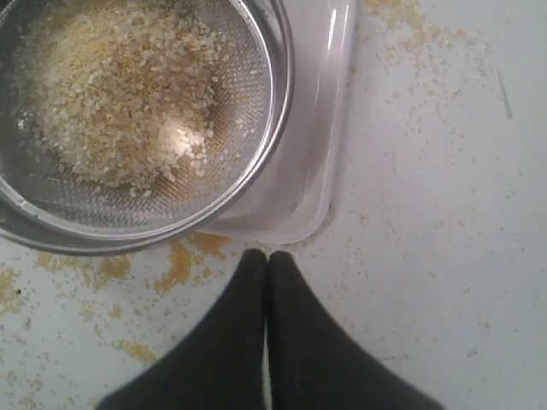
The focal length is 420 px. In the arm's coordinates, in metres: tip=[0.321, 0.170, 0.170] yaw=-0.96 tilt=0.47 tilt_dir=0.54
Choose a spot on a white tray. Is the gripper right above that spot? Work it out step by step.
White tray: pixel (284, 208)
Where the gripper would land: (258, 263)
Gap right in the image ≈ 0.017 m
Gap up in the image ≈ 0.038 m
Image right, in the arm's axes = (cos(yaw), sin(yaw)) = (cos(-0.96), sin(-0.96)) = (0.574, -0.819)
Image up, in the arm's axes = (-sin(yaw), cos(yaw)) = (0.819, 0.574)
Move = gap right × image right + gap up × image up = 0.017 × (0.574, -0.819) + 0.038 × (0.819, 0.574) = (0.041, 0.008) m
Target = tip + move = (0.321, 0.170) + (0.041, 0.008) = (0.362, 0.178) m
Distance to move = √(0.041² + 0.008²) = 0.042 m
Lined up (within 0.02 m)? 0.042 ≥ 0.02, so no
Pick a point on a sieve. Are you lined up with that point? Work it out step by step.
Sieve: pixel (48, 196)
Where the gripper would land: (258, 263)
Gap right in the image ≈ -0.131 m
Gap up in the image ≈ 0.042 m
Image right, in the arm's axes = (cos(yaw), sin(yaw)) = (cos(-0.96), sin(-0.96)) = (0.574, -0.819)
Image up, in the arm's axes = (-sin(yaw), cos(yaw)) = (0.819, 0.574)
Move = gap right × image right + gap up × image up = -0.131 × (0.574, -0.819) + 0.042 × (0.819, 0.574) = (-0.041, 0.131) m
Target = tip + move = (0.321, 0.170) + (-0.041, 0.131) = (0.280, 0.301) m
Distance to move = √((-0.041)² + 0.131²) = 0.137 m
Lined up (within 0.02 m)? 0.137 ≥ 0.02, so no
